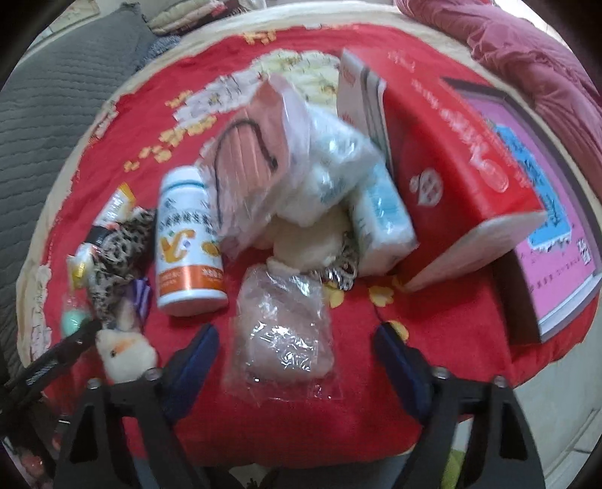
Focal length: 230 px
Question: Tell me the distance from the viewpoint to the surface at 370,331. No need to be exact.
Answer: Its depth is about 12 centimetres.

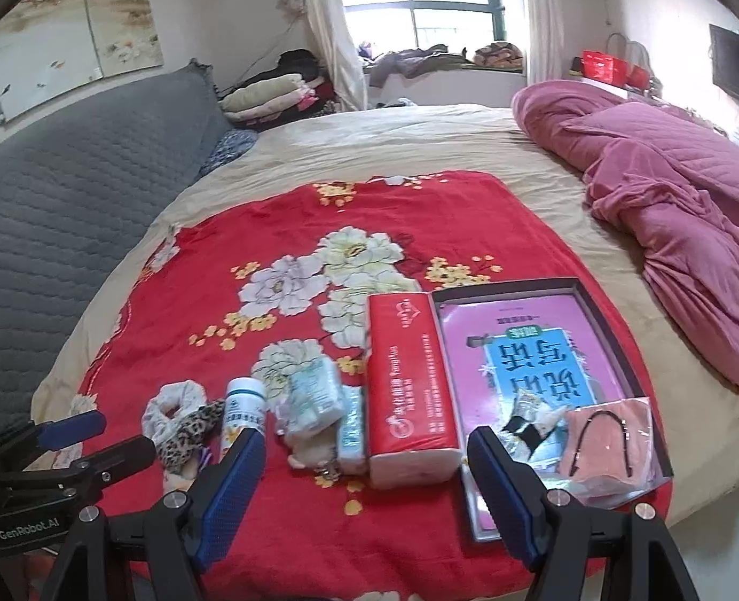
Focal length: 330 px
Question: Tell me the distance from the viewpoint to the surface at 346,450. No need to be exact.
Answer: Its depth is about 26 centimetres.

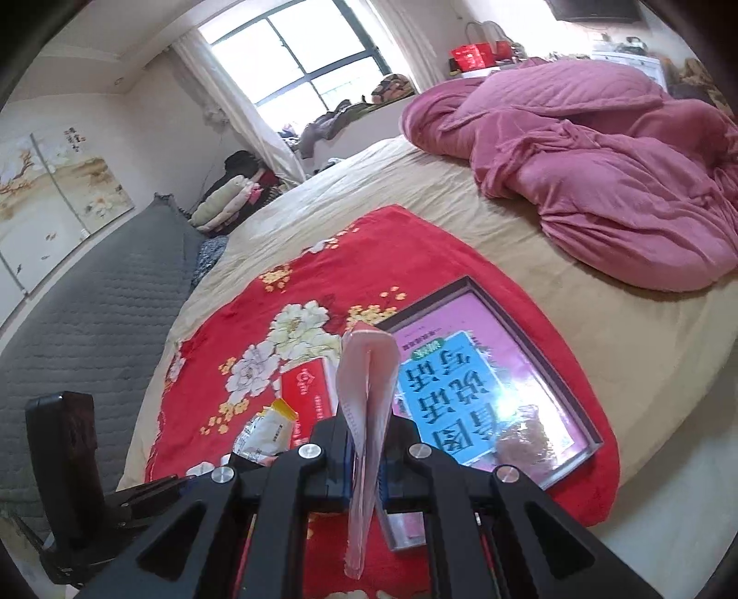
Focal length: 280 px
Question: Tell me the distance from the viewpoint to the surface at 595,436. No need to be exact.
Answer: Its depth is about 18 centimetres.

